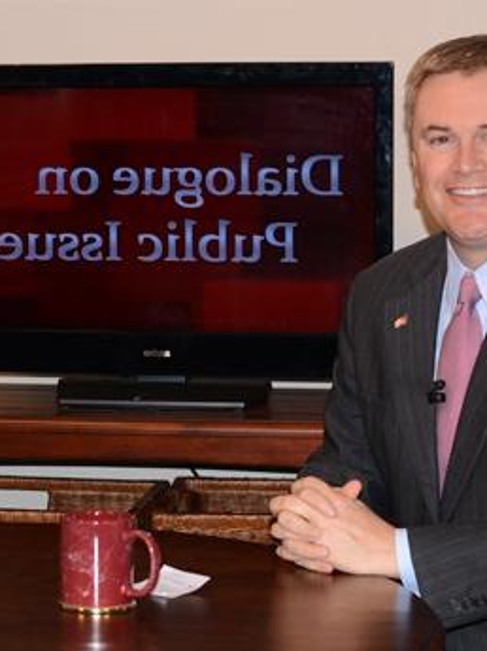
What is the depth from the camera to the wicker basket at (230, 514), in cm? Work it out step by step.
Edges: (152, 527), (291, 479)
Physical size across the view ≈ 31.9 cm
Size in pixels = √((291 - 152)² + (527 - 479)²) = 147 px
Focal length ≈ 1820 px
Distance = focal length × physical size / size in pixels = 1820 × 31.9 / 147 = 395.0 cm
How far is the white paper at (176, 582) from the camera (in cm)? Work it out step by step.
Edges: (159, 570), (207, 583)
Physical size across the view ≈ 6.3 cm
Size in pixels = √((207 - 159)² + (583 - 570)²) = 50 px
Distance = focal length × physical size / size in pixels = 1820 × 6.3 / 50 = 229.3 cm
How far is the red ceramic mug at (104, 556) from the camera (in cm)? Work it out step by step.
Edges: (104, 510), (104, 614)
Physical size across the view ≈ 12.4 cm
Size in pixels = 614 - 510 = 104 px
Distance = focal length × physical size / size in pixels = 1820 × 12.4 / 104 = 217.0 cm
